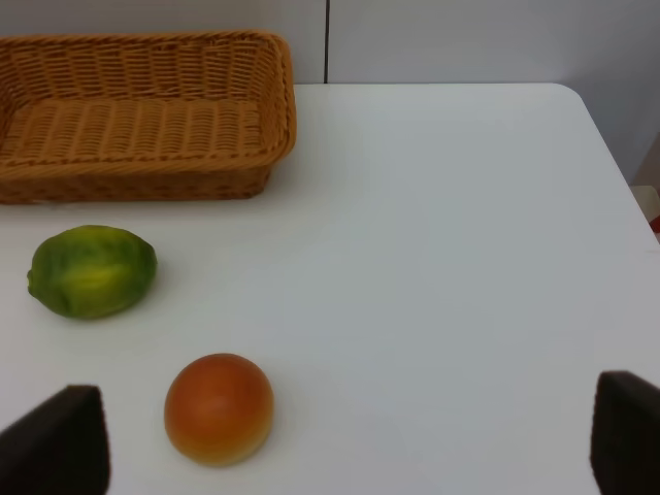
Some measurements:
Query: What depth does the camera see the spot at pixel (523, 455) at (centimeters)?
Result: 38.6 centimeters
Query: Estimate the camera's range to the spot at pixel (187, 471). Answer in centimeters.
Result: 37.5 centimeters
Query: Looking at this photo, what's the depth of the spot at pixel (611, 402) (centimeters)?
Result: 11.1 centimeters
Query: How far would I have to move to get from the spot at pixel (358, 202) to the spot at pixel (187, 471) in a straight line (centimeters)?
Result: 26.8 centimeters
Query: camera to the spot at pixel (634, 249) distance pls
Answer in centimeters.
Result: 51.2 centimeters
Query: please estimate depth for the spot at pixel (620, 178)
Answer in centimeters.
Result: 57.4 centimeters
